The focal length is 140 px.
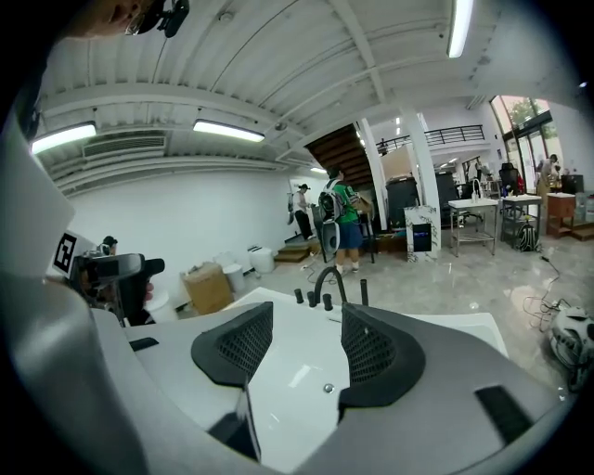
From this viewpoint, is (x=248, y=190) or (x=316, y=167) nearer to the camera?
(x=248, y=190)

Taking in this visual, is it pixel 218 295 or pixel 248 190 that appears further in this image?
pixel 248 190

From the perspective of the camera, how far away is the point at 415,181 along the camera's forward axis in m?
2.077

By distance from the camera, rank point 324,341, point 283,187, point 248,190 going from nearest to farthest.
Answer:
point 324,341 < point 248,190 < point 283,187

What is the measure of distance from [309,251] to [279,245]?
3.574 feet

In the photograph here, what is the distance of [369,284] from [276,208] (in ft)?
11.006

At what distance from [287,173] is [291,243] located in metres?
2.499

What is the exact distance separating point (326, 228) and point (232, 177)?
2718 millimetres

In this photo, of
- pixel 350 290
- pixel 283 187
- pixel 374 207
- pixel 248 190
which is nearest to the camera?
pixel 350 290

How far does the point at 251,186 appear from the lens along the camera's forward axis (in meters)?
3.499

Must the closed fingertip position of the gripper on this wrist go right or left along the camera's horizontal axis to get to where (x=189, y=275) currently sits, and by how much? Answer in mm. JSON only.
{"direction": "left", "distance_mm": 1753}

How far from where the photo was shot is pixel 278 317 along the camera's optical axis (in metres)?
0.745

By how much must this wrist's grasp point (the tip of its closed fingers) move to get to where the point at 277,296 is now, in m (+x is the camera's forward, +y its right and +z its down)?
(0.865, -0.184, 0.384)

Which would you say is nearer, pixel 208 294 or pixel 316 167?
pixel 208 294

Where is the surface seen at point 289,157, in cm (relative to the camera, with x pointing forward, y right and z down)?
(360.7, -39.4, -221.8)

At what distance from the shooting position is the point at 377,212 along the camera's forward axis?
2849mm

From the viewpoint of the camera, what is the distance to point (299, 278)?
94.92 inches

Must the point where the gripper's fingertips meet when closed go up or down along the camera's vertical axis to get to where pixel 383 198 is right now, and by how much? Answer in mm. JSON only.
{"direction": "up", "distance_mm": 843}

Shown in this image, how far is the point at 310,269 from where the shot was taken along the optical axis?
2.689 meters

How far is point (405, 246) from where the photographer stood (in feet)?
7.380

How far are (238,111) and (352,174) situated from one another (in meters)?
3.491

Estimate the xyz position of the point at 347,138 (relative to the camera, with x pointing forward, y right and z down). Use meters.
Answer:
(2.863, 1.050, -2.328)

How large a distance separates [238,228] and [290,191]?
2404 mm

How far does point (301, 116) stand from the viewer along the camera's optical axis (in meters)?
2.204

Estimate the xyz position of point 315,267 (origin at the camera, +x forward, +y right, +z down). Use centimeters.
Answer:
(271.4, 23.3, 60.8)

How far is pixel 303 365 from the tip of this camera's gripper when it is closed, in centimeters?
56.2

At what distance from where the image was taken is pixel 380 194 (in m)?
2.512
